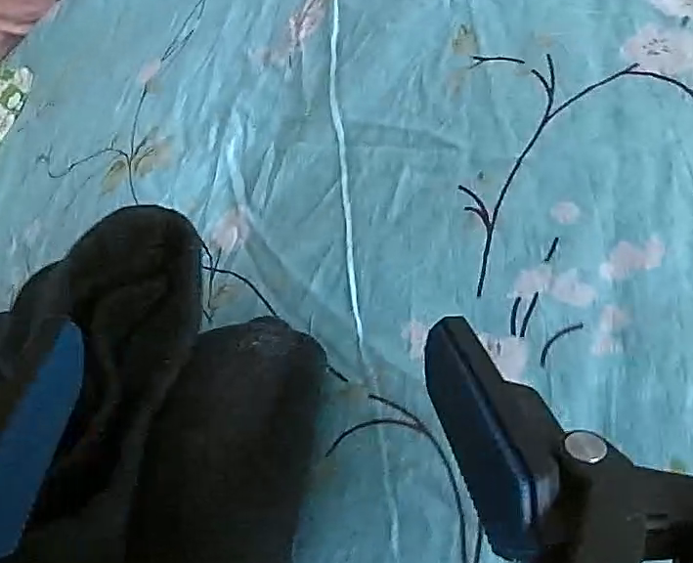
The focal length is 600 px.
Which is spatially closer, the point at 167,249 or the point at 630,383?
the point at 630,383

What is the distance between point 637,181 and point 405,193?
3.53 inches

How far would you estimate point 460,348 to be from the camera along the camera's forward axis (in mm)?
104

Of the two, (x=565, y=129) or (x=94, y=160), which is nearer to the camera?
(x=565, y=129)

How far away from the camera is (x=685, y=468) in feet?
0.380

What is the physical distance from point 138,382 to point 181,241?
41 mm

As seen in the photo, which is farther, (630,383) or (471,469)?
(630,383)

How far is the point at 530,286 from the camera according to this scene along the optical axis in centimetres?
16.7

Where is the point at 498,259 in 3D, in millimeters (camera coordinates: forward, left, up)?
(179, -46, 5)

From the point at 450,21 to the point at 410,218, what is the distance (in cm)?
10.3

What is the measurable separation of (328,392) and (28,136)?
0.559 metres

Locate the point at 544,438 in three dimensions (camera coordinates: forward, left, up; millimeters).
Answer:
(86, -30, -24)

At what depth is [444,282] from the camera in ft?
0.616

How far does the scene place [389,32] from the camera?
0.910ft

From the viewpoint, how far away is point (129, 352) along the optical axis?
155 millimetres

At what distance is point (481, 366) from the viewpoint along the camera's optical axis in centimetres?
9.9

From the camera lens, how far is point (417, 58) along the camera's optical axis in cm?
25.6

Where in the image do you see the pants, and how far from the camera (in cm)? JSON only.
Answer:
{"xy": [151, 403], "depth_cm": 15.2}
